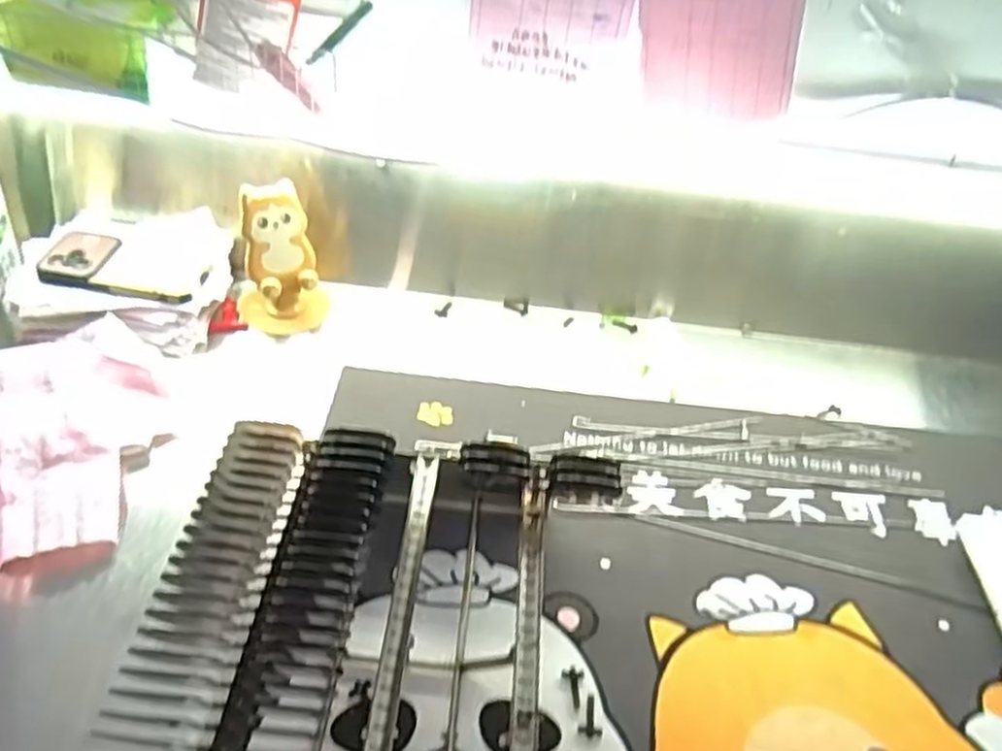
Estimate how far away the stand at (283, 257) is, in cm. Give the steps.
Edges: (264, 185), (288, 336)
Actual size parallel to the image plane ~ 16.3 cm
Size in pixels = sqrt((288 - 264)**2 + (336 - 185)**2) = 153 px
Focal length ~ 770 px
Distance = focal length * actual size / size in pixels = 770 * 16.3 / 153 = 82.0 cm
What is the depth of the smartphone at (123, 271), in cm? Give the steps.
Edges: (44, 253), (206, 278)
Actual size parallel to the image plane ~ 16.8 cm
Size in pixels = sqrt((206 - 44)**2 + (278 - 253)**2) = 164 px
Distance = focal length * actual size / size in pixels = 770 * 16.8 / 164 = 78.9 cm
